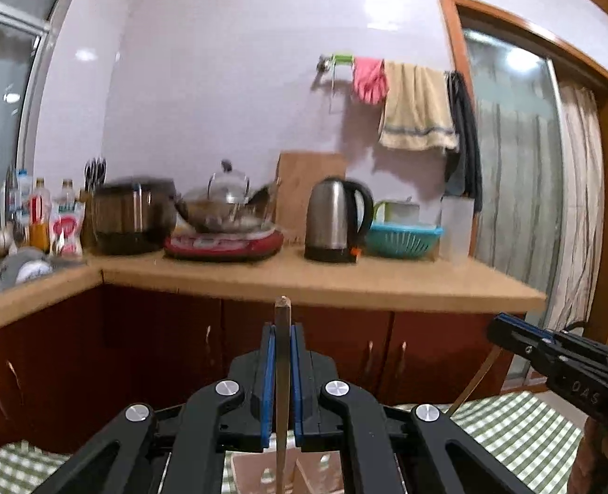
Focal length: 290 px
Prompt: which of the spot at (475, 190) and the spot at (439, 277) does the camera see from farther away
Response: The spot at (475, 190).

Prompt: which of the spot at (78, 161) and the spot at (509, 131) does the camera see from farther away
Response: The spot at (509, 131).

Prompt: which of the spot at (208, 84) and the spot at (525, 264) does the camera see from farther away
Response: The spot at (525, 264).

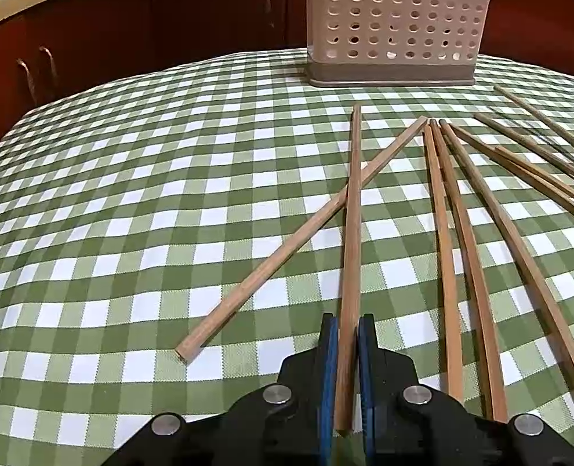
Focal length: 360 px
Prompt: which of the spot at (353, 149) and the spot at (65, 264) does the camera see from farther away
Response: The spot at (353, 149).

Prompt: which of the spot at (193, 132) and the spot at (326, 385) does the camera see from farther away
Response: The spot at (193, 132).

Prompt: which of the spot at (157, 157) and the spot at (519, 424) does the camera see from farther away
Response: The spot at (157, 157).

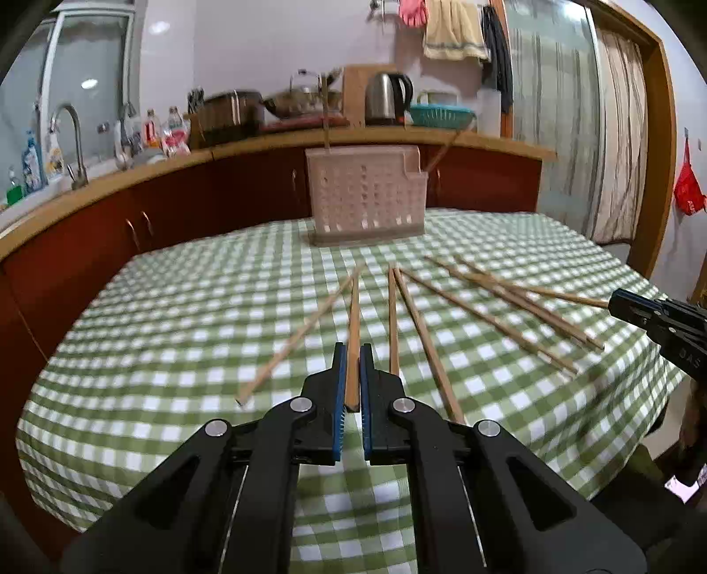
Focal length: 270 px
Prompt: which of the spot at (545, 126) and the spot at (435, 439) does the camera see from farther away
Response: The spot at (545, 126).

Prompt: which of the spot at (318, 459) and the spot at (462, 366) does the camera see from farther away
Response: The spot at (462, 366).

